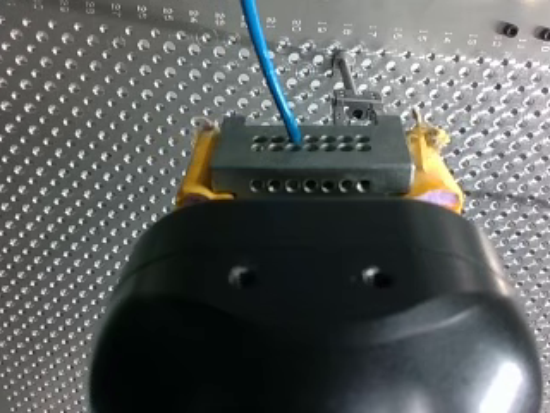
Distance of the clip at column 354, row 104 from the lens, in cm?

32.4 cm

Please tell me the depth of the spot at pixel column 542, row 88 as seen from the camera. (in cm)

42.5 cm

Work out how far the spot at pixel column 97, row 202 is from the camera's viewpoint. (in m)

0.495 m

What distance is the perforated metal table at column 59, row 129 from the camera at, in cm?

46.3 cm

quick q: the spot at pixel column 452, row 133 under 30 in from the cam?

yes

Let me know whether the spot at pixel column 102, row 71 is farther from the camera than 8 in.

yes

